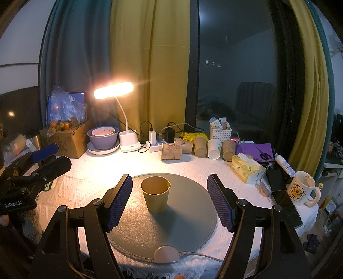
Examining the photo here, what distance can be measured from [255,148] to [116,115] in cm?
72.4

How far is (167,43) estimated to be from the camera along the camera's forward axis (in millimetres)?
471

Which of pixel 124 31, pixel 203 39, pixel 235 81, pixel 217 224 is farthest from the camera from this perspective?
pixel 235 81

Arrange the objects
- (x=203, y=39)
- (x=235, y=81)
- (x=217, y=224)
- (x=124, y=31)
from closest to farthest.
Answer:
(x=217, y=224)
(x=124, y=31)
(x=203, y=39)
(x=235, y=81)

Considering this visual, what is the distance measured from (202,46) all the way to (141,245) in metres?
0.855

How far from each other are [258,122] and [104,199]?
1.078m

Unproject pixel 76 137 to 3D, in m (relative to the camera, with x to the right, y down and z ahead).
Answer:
(-0.409, -0.013, 0.475)

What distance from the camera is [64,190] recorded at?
314 millimetres

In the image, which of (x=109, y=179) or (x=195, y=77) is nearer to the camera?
(x=109, y=179)

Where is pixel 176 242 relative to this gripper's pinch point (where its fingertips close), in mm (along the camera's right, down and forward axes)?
(15, 182, 94)

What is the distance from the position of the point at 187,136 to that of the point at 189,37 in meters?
0.483

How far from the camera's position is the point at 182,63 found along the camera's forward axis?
522mm

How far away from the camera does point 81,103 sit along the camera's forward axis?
22.26 inches

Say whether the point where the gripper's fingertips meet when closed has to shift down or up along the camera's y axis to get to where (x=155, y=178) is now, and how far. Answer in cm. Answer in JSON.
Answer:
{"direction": "down", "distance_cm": 5.8}

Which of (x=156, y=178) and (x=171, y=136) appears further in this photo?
(x=171, y=136)

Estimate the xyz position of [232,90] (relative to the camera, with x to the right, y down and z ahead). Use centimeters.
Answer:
(38.7, -31.0, 70.5)

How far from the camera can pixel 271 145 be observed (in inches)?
21.16

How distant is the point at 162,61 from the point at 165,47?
0.223 ft

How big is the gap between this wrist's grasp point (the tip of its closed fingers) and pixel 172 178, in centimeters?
32.4

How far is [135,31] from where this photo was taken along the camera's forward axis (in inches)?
16.64

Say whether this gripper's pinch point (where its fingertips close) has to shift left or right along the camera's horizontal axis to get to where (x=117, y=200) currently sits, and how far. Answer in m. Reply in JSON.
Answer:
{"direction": "left", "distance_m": 0.037}

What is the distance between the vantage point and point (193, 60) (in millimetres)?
594

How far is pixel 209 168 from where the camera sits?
1.638ft

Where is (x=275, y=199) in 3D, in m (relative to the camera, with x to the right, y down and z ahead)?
(0.336, 0.184, 0.285)

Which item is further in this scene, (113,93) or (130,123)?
(130,123)

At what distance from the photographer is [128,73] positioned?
20.28 inches

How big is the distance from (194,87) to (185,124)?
0.204 m
